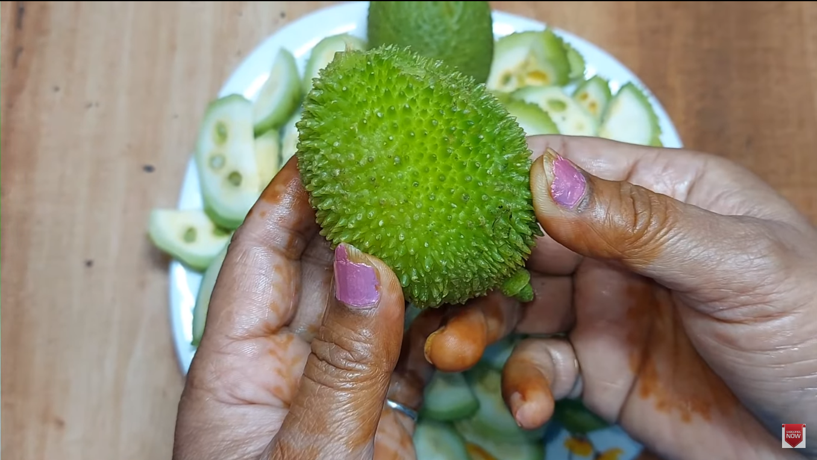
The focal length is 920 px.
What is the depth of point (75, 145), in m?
0.341
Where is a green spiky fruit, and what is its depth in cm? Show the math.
Pixel: (417, 171)
Edges: (329, 64), (506, 277)
Apparent size = sqrt((506 - 329)**2 + (277 - 64)**2) = 277 px
Actual size ~ 6.6 cm
Depth = focal length * actual size / apparent size = 920 * 6.6 / 277 = 21.9 cm
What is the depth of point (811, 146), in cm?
35.5
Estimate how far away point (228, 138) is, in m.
0.323
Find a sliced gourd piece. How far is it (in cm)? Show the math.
Pixel: (228, 161)
Edges: (226, 96), (228, 228)
Apparent size = sqrt((228 - 226)**2 + (228 - 96)**2) = 132 px
Actual size ~ 4.6 cm
Depth = focal length * actual size / apparent size = 920 * 4.6 / 132 = 32.1 cm
